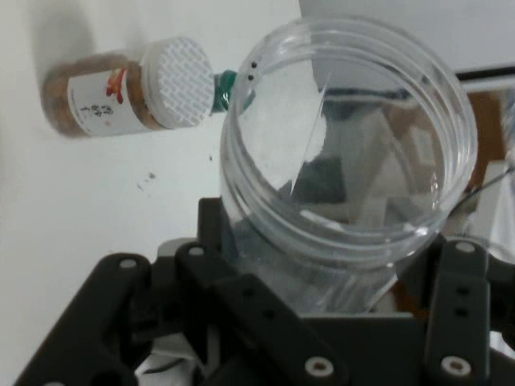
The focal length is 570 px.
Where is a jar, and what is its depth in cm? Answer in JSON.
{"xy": [157, 86], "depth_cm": 37.5}
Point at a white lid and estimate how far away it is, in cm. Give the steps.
Location: (180, 78)
Edge pixels: (175, 38), (182, 126)
Span in the image = sqrt((182 - 175)**2 + (126 - 38)**2) = 88 px
Physical span ~ 6.0 cm
Distance from the camera = focal length * physical span / span in the image = 570 * 6.0 / 88 = 38.9 cm
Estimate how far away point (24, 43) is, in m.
0.43
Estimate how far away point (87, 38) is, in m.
0.48
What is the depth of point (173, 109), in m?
0.39
